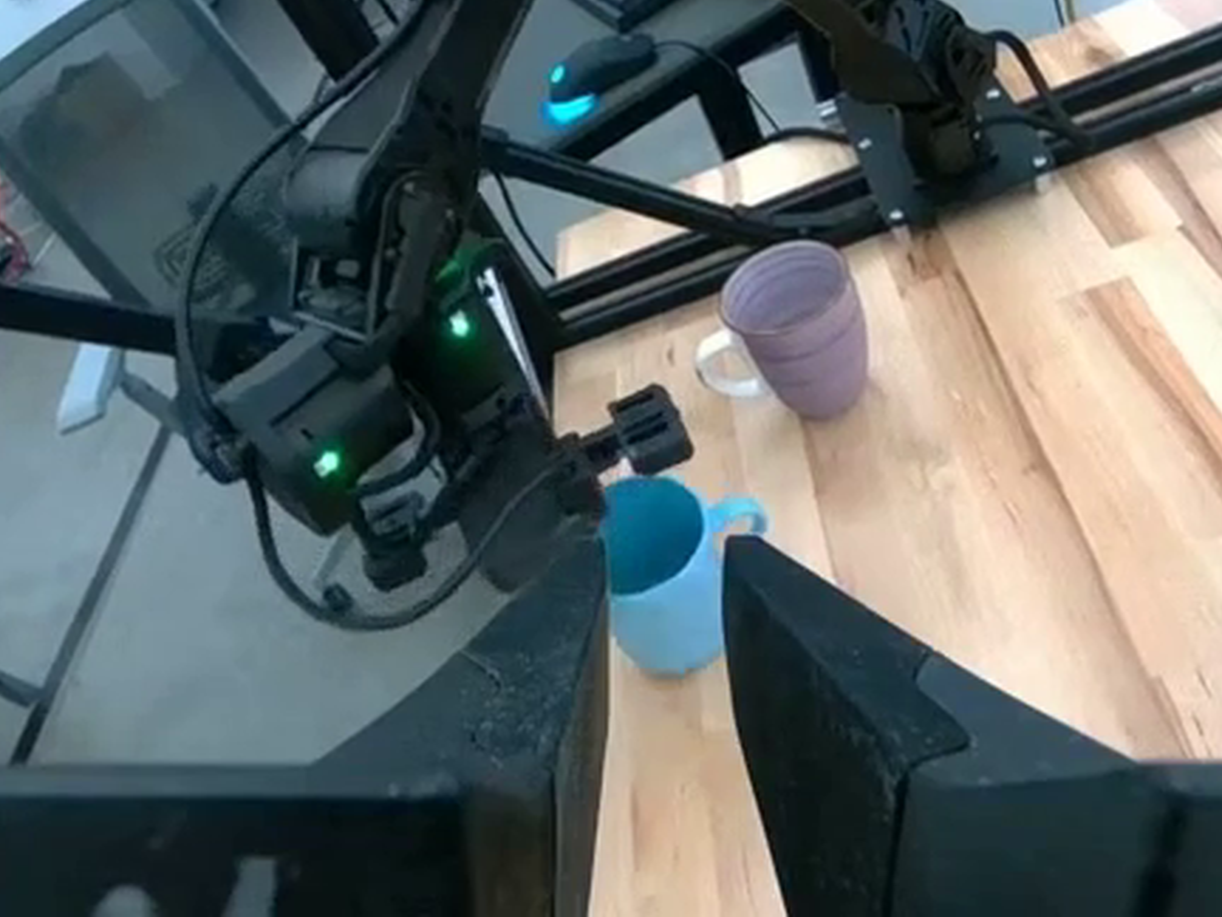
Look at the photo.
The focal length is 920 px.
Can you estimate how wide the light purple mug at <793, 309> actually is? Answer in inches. 3.8 in
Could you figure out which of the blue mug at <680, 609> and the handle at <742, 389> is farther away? the handle
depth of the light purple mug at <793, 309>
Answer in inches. 23.9 in
